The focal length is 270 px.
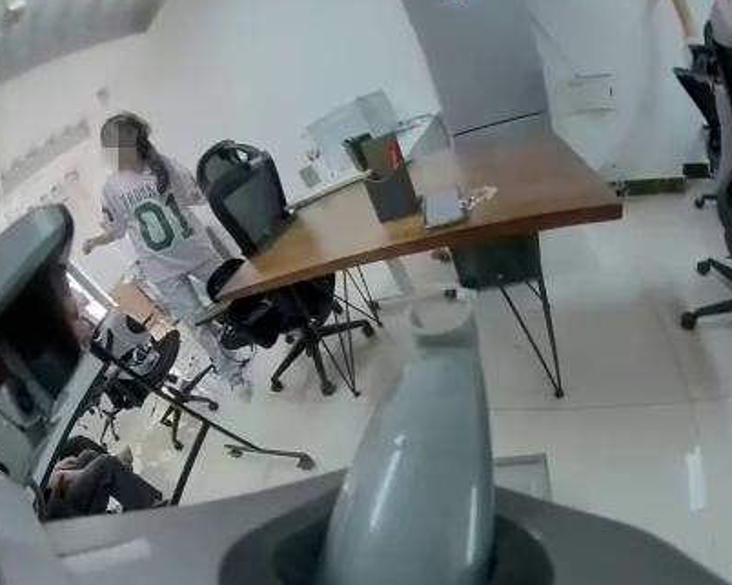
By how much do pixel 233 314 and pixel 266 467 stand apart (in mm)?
737

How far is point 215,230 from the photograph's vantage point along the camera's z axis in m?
3.057

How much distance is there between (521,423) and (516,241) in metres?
0.800

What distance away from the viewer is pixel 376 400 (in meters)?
1.165

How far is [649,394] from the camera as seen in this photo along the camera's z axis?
608mm

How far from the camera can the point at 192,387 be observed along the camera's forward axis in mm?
1817

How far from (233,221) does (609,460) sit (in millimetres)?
1433

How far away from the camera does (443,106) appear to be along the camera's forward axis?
119.0 cm

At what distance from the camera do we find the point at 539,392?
0.835m

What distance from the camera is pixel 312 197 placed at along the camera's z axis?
115.2 cm

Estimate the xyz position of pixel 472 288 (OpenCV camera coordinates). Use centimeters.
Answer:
(56.5, -2.8, 139.6)

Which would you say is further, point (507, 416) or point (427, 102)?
point (427, 102)

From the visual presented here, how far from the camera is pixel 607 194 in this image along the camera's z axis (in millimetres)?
336

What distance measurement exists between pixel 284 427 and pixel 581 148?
239.3 cm

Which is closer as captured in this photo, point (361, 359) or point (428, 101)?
point (361, 359)

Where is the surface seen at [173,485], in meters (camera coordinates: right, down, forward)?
(-1.257, 1.157, 1.315)

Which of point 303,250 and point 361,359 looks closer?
point 303,250
